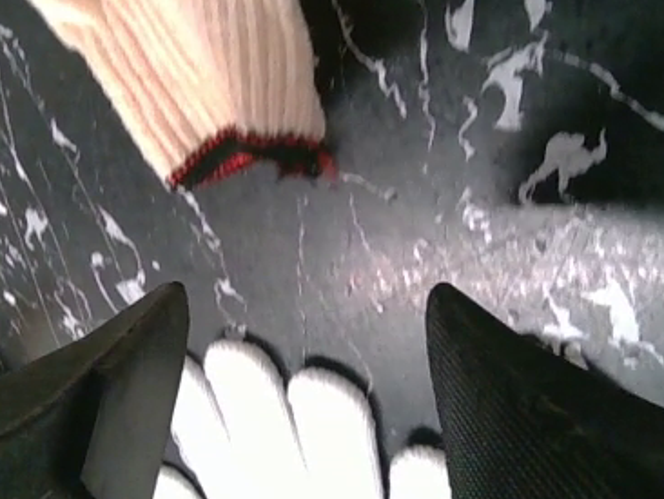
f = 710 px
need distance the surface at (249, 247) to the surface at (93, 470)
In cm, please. 12
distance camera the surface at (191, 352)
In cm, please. 25
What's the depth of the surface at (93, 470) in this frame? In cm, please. 9
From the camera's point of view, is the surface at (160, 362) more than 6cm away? yes
